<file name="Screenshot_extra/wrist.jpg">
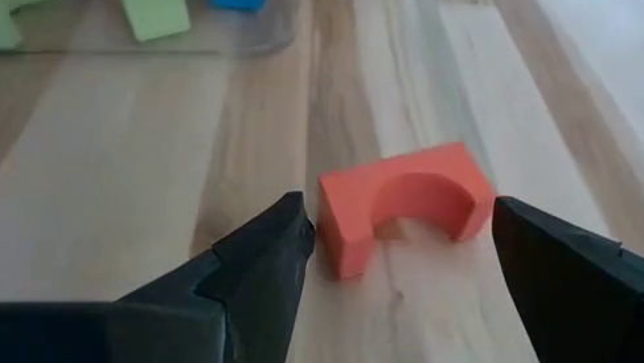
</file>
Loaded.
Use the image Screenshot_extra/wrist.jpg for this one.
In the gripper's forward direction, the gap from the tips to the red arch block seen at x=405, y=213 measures 61 mm.
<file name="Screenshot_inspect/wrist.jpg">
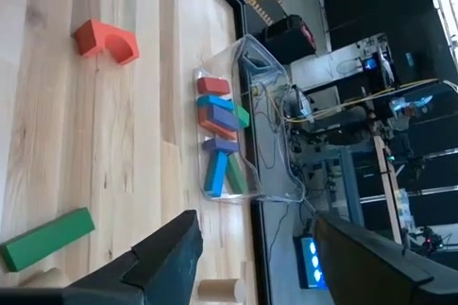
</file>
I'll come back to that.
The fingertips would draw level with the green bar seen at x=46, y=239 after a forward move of 125 mm.
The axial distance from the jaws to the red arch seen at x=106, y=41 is 278 mm.
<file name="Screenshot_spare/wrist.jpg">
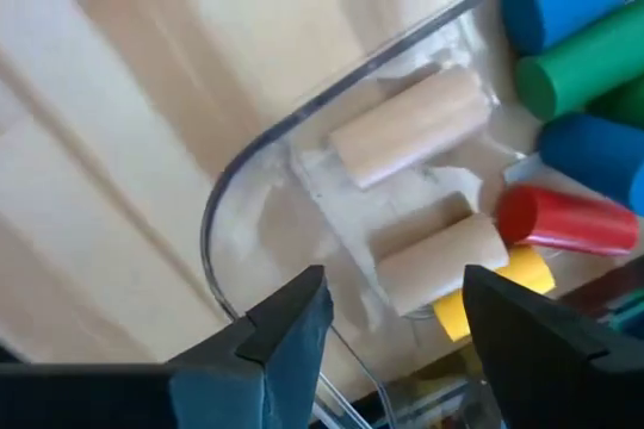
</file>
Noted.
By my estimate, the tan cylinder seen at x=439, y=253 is 199 mm from the camera.
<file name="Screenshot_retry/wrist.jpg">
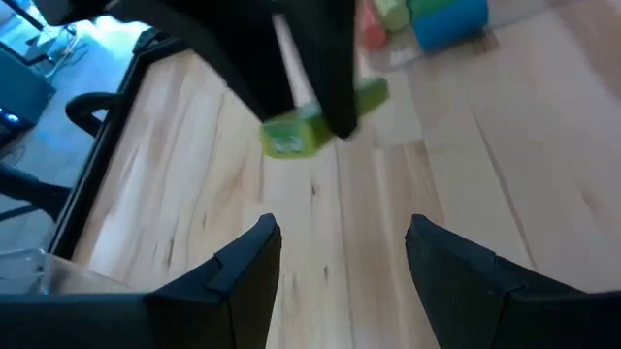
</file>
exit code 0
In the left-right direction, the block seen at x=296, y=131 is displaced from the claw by 16 mm left.
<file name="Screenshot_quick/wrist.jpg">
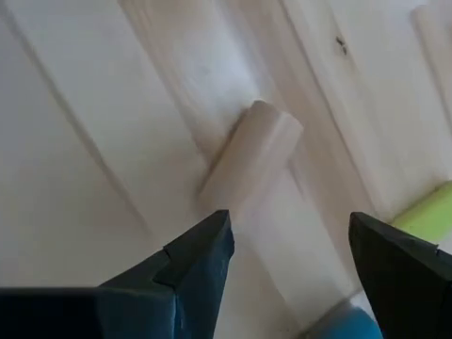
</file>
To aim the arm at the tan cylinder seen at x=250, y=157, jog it 18 mm left and 7 mm up.
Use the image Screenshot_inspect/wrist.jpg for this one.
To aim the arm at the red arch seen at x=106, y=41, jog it 156 mm left and 72 mm up.
